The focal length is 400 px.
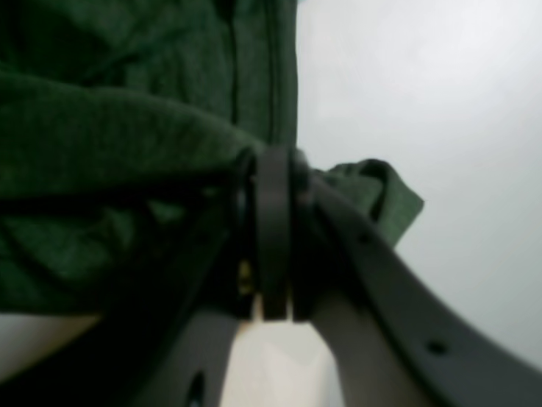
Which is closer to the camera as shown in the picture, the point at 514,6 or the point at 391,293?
the point at 391,293

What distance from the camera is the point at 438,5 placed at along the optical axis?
189mm

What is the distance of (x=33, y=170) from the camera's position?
0.456 ft

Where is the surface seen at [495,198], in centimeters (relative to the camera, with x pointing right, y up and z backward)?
(11.1, 0.3, -19.5)

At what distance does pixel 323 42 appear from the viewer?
18.2 centimetres

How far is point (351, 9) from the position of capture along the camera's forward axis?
184 millimetres

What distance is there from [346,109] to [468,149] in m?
0.064

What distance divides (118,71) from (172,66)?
21mm

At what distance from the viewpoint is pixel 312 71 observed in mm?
182

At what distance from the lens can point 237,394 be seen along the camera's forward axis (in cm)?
18.0

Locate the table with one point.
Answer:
[511,125]

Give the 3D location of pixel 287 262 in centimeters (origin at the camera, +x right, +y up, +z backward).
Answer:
(0.4, -1.4, -9.6)

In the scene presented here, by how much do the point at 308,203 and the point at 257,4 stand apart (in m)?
0.117

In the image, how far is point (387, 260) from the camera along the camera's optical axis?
7.6 centimetres

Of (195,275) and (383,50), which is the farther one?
(383,50)

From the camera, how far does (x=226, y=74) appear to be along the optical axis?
0.174 meters

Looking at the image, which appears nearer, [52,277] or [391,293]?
[391,293]

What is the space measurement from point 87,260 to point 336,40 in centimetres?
14.0
